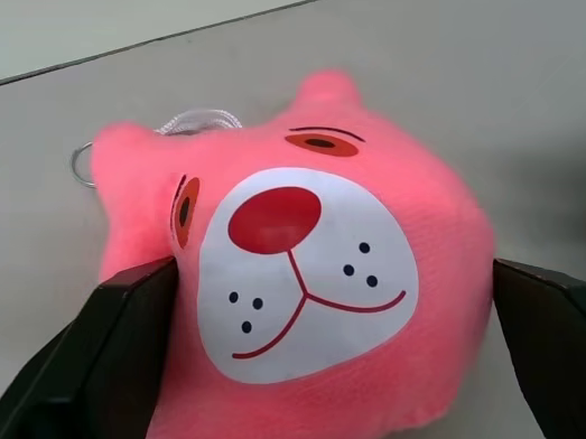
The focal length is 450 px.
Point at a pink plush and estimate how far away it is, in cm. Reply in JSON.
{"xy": [332, 249], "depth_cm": 8.2}
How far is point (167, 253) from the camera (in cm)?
10.4
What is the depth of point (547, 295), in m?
0.079
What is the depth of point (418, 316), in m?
0.080
